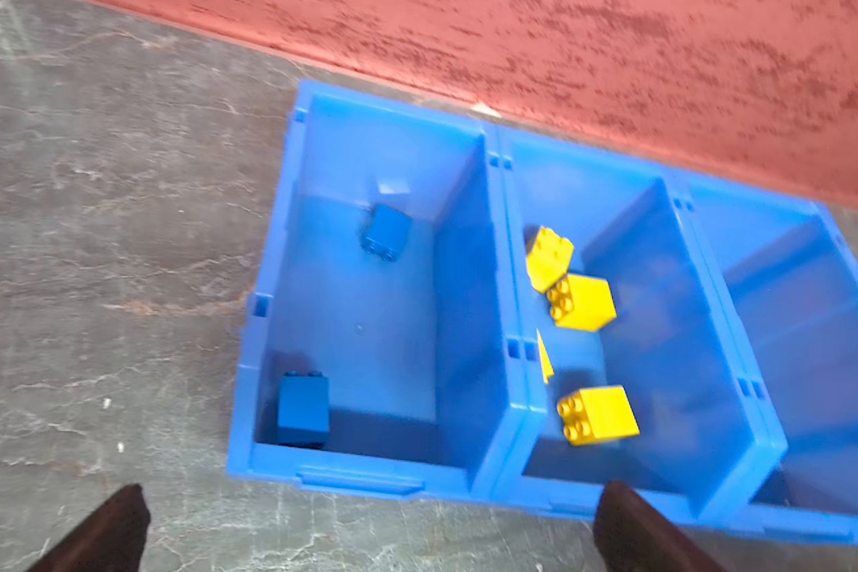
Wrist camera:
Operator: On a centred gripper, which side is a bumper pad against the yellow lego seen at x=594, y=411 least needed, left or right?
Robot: Left.
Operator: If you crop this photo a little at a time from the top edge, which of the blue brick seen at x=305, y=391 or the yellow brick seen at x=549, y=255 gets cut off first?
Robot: The yellow brick.
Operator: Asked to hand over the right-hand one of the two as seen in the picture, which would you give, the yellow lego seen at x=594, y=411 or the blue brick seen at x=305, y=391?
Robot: The yellow lego.
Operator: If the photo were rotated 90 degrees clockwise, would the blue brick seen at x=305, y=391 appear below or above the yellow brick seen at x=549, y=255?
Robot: Above.
